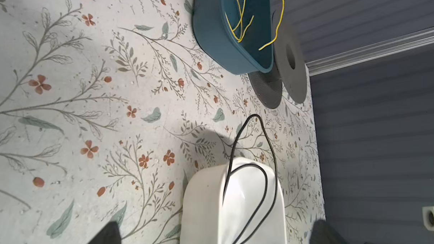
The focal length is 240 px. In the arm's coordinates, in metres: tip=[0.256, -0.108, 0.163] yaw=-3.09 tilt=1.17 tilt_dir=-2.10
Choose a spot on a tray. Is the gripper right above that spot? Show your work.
Tray: at (202, 235)
Going straight down, the gripper lands at: (50, 224)
Offset right in the image ≈ 0.124 m
Offset up in the image ≈ -0.013 m
Image right, in the arm's axes = (cos(yaw), sin(yaw)) = (cos(-3.09), sin(-3.09)) = (-0.999, -0.052)
Image up, in the arm's axes = (-sin(yaw), cos(yaw)) = (0.052, -0.999)
Move = offset right × image right + offset up × image up = 0.124 × (-0.999, -0.052) + (-0.013) × (0.052, -0.999) = (-0.125, 0.007) m
Goal = tip + move = (0.256, -0.108) + (-0.125, 0.007) = (0.131, -0.101) m
Distance to move = √((-0.125)² + 0.007²) = 0.125 m
Lined up (within 0.02 m)? 0.125 ≥ 0.02, so no
